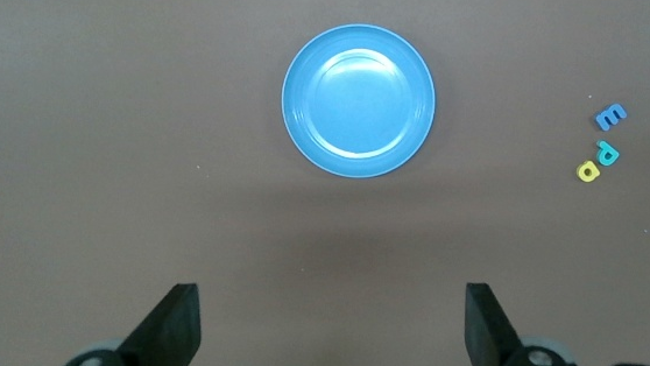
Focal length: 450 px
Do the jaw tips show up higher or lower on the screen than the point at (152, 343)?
higher
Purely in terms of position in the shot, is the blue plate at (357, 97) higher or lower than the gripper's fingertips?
higher
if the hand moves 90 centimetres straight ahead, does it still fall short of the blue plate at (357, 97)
no
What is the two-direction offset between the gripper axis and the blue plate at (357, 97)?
0.2 centimetres right, 5.8 centimetres up
